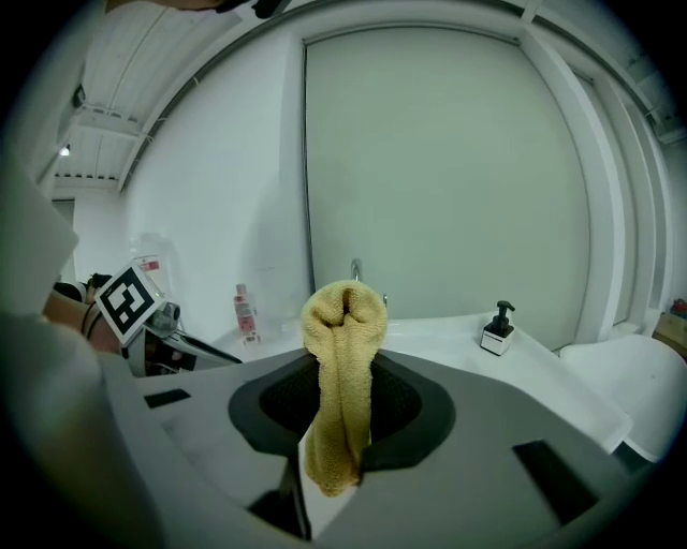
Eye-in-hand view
The yellow cloth at (345, 321) has a depth from the camera of 9.0 cm.
Seen from the camera, point (411, 266) lies further off than the bottle at (246, 314) by about 13.7 cm.
A string stretched from the yellow cloth at (345, 321) to point (352, 362) would measure 2.3 cm.
Straight-line distance, point (274, 281) to the bottle at (246, 314): 15.8 cm.
Point (479, 332) lies at a distance from point (231, 189) of about 110.7 cm.
